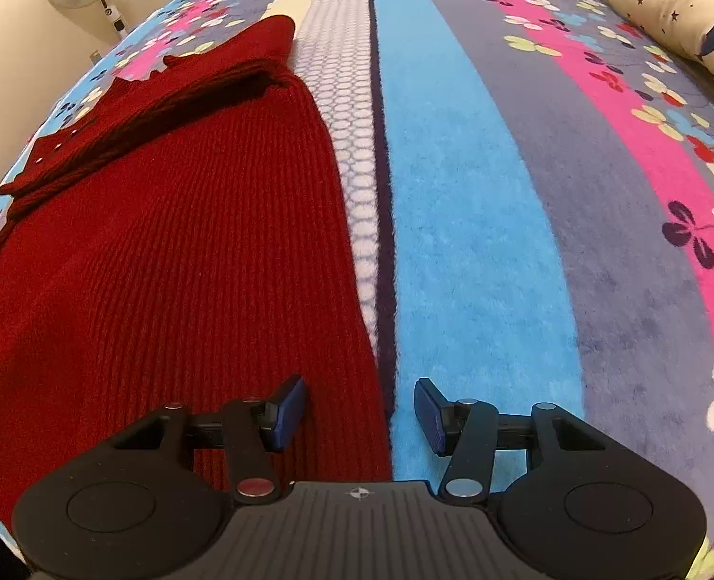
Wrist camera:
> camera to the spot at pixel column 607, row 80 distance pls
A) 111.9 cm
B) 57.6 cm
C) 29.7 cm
C
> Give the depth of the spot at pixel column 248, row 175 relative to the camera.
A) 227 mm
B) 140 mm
A
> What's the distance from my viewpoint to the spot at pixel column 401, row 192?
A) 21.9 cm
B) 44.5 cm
A
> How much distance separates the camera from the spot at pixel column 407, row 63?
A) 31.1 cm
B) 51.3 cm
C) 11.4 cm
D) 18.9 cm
A
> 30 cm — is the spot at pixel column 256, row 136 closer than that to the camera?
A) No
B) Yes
B
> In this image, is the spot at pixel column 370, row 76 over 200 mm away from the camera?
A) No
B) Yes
B
